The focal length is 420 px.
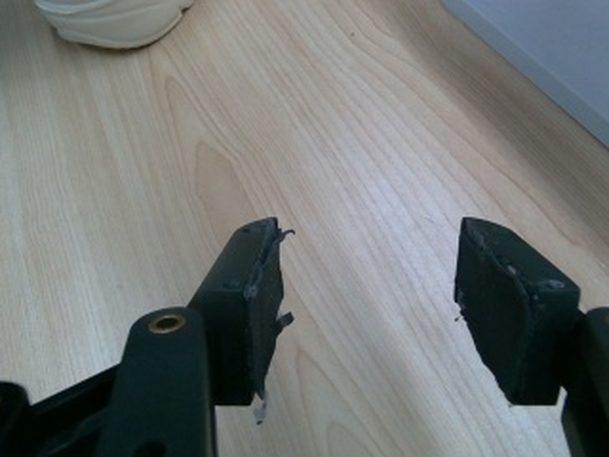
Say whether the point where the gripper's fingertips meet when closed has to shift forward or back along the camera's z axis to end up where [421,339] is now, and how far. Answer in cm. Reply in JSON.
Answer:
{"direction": "forward", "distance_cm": 5.7}

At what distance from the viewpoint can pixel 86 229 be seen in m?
0.223

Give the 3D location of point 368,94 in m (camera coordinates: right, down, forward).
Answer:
(0.036, -0.075, 0.229)

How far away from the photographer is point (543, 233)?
17.8cm

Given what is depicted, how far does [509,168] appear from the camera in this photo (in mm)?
194

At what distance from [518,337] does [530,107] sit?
0.177 metres

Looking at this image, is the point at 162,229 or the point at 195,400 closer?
the point at 195,400

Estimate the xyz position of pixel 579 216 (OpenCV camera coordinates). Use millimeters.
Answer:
(125, -6, 178)

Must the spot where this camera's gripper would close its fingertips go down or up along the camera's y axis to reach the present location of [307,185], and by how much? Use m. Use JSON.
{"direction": "up", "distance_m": 0.028}

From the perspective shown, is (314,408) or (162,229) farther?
(162,229)

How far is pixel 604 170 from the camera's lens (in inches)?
7.29

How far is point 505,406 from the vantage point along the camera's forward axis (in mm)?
152

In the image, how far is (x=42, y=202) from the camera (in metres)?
0.236

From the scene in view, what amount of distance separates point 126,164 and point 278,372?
144 millimetres

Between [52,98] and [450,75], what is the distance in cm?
24.4

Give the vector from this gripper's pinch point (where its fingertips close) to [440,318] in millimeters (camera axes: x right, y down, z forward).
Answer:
(40, 32, 59)

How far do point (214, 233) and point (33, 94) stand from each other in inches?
6.69

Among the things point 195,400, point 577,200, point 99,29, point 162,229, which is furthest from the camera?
point 99,29

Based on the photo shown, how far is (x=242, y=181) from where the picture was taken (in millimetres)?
218

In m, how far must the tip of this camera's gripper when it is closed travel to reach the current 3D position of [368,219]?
0.086

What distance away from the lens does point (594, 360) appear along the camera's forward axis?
0.060m

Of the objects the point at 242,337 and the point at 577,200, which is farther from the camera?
the point at 577,200

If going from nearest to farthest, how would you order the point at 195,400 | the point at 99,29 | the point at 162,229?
the point at 195,400, the point at 162,229, the point at 99,29

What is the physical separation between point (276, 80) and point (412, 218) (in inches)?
4.63

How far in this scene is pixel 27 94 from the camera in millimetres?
277

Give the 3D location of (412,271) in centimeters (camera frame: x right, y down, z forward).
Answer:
(4.8, 1.9, 18.2)

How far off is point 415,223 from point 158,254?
0.125 metres
